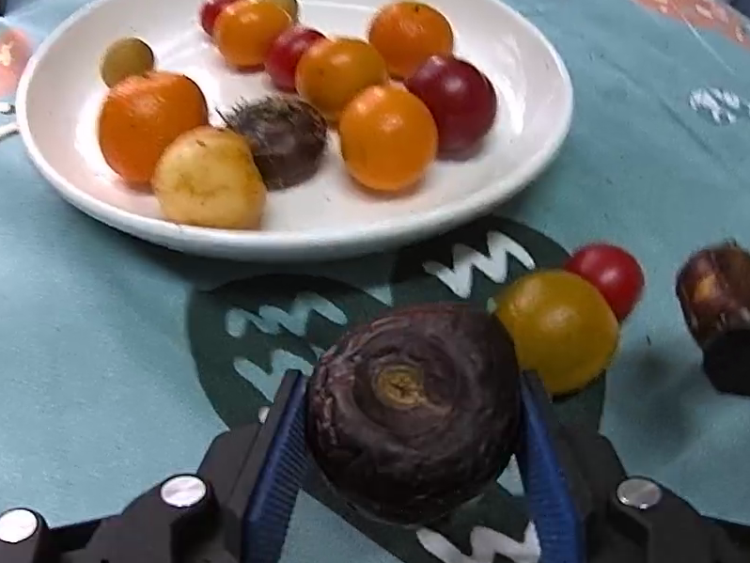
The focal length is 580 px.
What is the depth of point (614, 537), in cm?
7.1
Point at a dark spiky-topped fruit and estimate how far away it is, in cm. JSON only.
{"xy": [278, 129], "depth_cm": 21.2}
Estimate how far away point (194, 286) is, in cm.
18.6
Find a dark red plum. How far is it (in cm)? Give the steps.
Position in the image: (461, 93)
Endpoints: (436, 58), (478, 147)
Size in pixels = sqrt((478 - 436)^2 + (147 - 58)^2) = 98 px
Actual size ≈ 4.1 cm
Depth = focal length * actual size / size in pixels = 580 * 4.1 / 98 = 24.3 cm
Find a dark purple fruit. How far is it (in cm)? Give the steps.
Position in the image: (414, 411)
Endpoints: (308, 415), (520, 415)
Size in pixels = 520 - 308 = 212 px
Actual size ≈ 4.1 cm
Depth = focal length * actual size / size in pixels = 580 * 4.1 / 212 = 11.2 cm
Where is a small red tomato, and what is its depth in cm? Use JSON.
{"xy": [607, 276], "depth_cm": 18.8}
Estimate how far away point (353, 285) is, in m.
0.199
